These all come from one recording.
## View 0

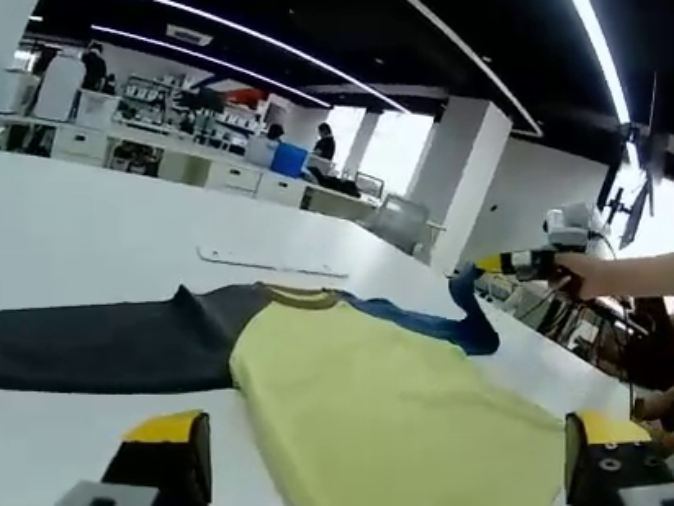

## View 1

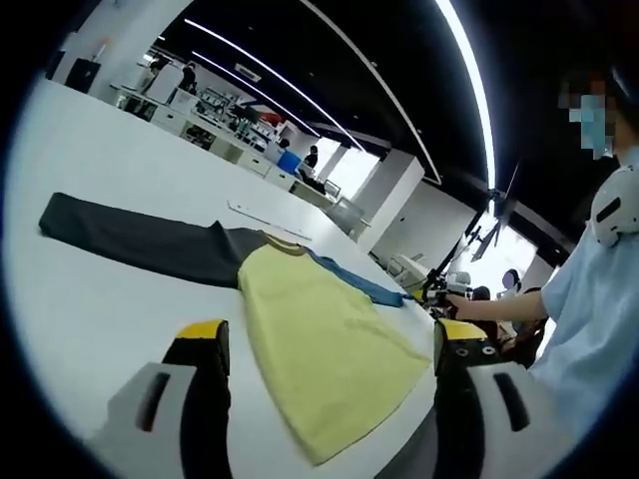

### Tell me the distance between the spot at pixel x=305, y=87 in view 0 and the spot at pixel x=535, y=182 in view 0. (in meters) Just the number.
4.53

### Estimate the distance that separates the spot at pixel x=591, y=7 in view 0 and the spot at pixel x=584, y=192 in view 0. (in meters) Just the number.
3.36

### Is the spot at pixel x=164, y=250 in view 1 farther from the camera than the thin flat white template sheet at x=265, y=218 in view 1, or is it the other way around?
thin flat white template sheet at x=265, y=218 in view 1

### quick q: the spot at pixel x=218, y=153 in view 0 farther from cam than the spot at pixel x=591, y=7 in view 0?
yes

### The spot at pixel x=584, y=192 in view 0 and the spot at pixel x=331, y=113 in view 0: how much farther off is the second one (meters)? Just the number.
2.28

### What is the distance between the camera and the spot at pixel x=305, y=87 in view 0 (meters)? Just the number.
6.16

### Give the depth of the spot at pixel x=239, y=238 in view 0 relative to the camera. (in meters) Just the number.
0.67

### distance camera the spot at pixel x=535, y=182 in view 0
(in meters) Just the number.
4.52

